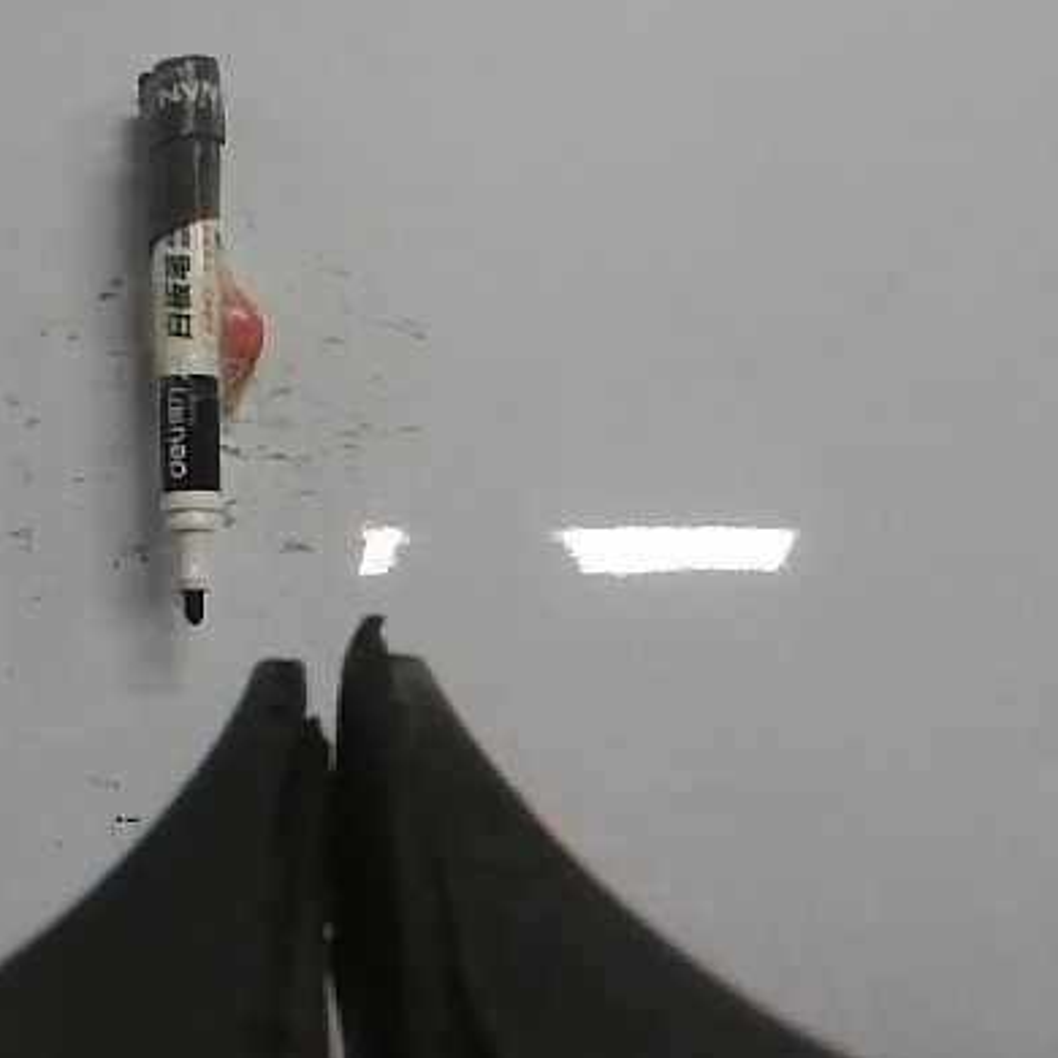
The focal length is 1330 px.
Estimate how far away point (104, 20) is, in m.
0.354
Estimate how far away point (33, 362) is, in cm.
33.9
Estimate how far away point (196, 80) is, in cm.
32.3
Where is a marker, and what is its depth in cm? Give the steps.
Position in the image: (177, 90)
Edges: (181, 58), (181, 609)
Size in pixels = 609 - 58 = 551 px
True size ~ 13.3 cm
Distance from the camera = focal length * true size / size in pixels = 1330 * 13.3 / 551 = 32.1 cm
